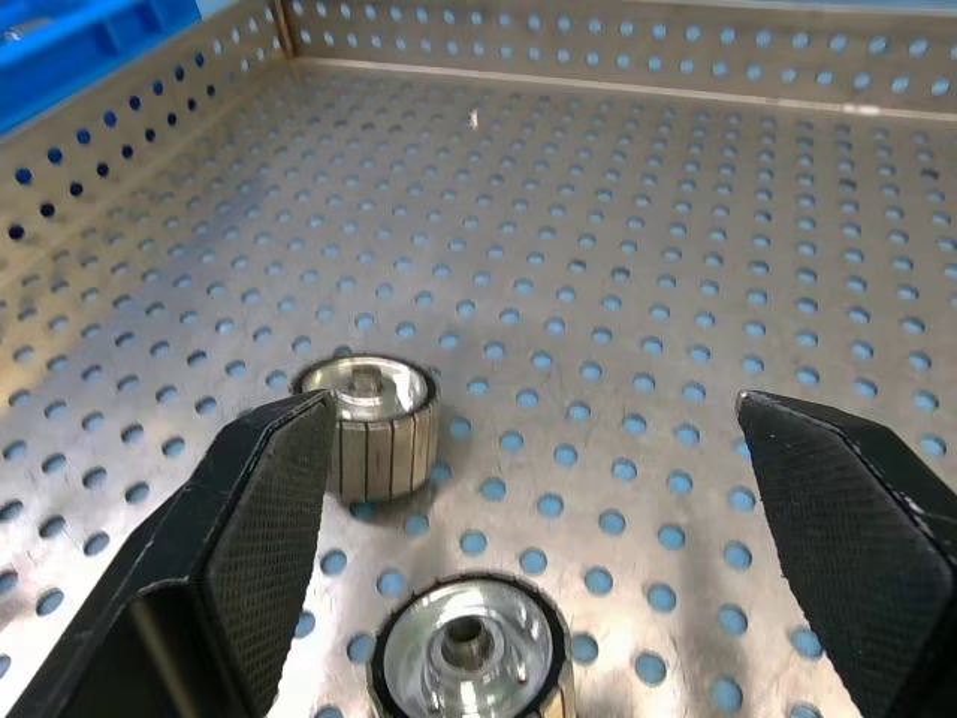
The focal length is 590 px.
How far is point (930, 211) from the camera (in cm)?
21.5
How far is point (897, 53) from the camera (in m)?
0.262
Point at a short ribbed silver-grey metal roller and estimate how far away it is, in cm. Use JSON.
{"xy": [386, 427], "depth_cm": 13.9}
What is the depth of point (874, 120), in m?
0.255
